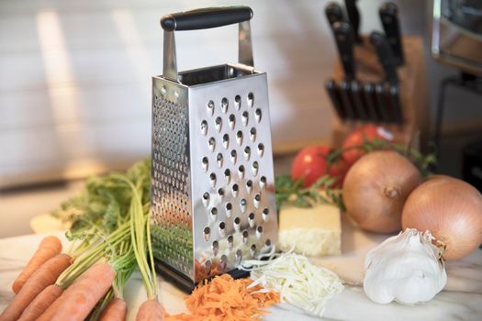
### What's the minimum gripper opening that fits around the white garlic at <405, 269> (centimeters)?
5.9 cm.

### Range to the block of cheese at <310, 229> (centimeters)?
97.8 cm.

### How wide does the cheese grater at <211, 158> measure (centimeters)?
10.2 cm.

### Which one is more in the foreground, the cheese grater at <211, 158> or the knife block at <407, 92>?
The cheese grater.

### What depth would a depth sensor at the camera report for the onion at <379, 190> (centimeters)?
100.8 cm.

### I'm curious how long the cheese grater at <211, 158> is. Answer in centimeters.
22.9 cm.

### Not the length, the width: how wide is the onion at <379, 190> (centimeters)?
7.9 cm.

